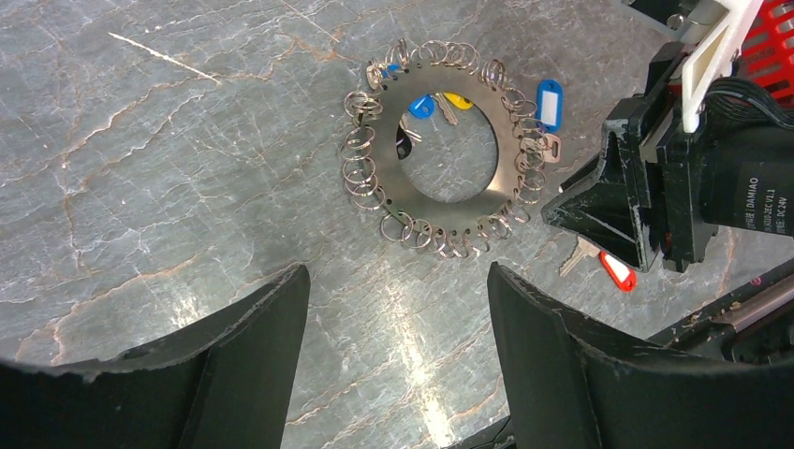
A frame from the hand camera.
**right or left: where does the red tag near (x=624, y=280) have to go to get to the yellow tag near (x=462, y=102)?**
left

**Looking across the image horizontally, which side of the gripper fingers is the tiny silver key near (x=580, y=253) on?**
right

**Say the robot moves its gripper 20 centimeters forward in the direction it's pointing. Would the fingertips end up past where they'd be level with the red tag near (x=624, y=280)? (Y/N)**
Y

**Up or down in the image: which way must the tiny silver key near (x=580, y=253) move to reach the yellow tag near (x=462, y=102)?**
up

